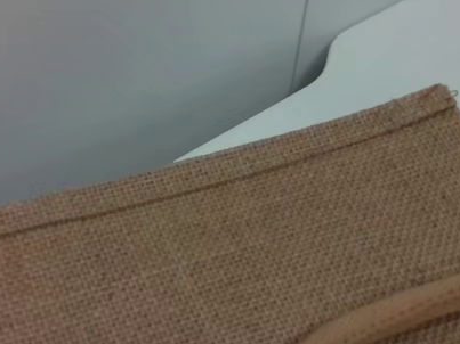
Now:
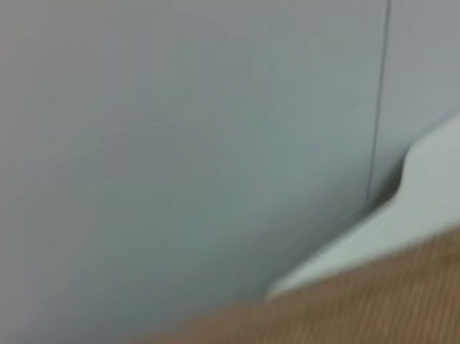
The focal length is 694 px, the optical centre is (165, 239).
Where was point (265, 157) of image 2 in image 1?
[191, 13]
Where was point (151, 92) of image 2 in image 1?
out of view
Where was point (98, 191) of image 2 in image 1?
[7, 15]
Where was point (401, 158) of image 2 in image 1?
[326, 47]
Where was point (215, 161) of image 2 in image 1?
[137, 6]
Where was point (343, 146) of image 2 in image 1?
[271, 18]
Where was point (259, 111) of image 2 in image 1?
out of view
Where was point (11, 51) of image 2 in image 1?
out of view
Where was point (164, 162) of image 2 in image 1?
out of view
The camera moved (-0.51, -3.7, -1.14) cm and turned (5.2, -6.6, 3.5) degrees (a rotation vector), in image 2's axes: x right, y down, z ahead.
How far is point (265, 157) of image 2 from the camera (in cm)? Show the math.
Match in image 1: (191, 13)
Lens distortion: small
Corrected for the turn = (191, 13) rotated by (-5.2, 6.6, -3.5) degrees = (258, 75)
Shift in y = 75 - 157 = -82 px
Pixels from centre = 75 - 239 = -164 px
Depth = (focal length · move down - pixels from centre · move ahead) / shift = (694 · (-3.7) - (-164) · (-1.14)) / (-82) = (-2567.8 - 186.96) / (-82) = -2754.76 / (-82) = 33.6 cm
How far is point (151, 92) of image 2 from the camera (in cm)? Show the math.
Match in image 1: out of view, so can't triangulate
Depth ≈ 27.6 cm
